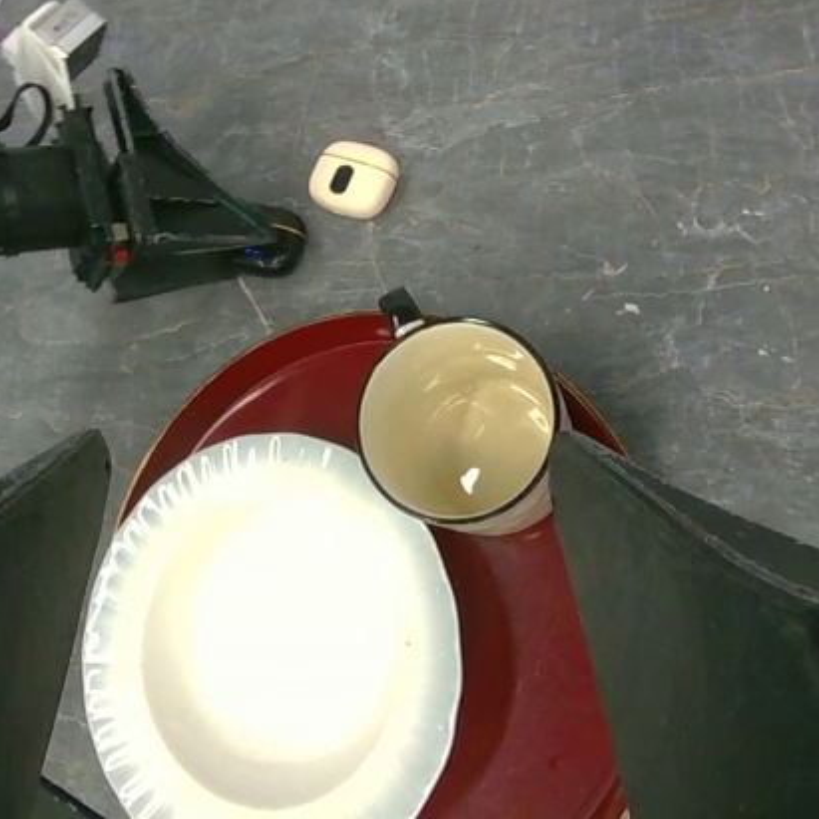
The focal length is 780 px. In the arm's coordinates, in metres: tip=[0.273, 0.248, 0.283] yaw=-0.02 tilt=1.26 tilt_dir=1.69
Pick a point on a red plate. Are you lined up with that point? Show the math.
Red plate: pixel (533, 754)
Going straight down, the gripper lands at: (550, 566)
Gap right in the picture ≈ -0.015 m
Gap up in the picture ≈ -0.082 m
Picture right, in the arm's axes = (cos(yaw), sin(yaw)) = (cos(-0.02), sin(-0.02)) = (1.000, -0.020)
Picture up, in the arm's axes = (-sin(yaw), cos(yaw)) = (0.020, 1.000)
Move = gap right · picture right + gap up · picture up = -0.015 · (1.000, -0.020) + (-0.082) · (0.020, 1.000) = (-0.017, -0.082) m
Goal = tip + move = (0.273, 0.248) + (-0.017, -0.082) = (0.256, 0.166) m
Length of the move = √((-0.017)² + (-0.082)²) = 0.084 m
Lined up (within 0.02 m)? 0.084 ≥ 0.02, so no
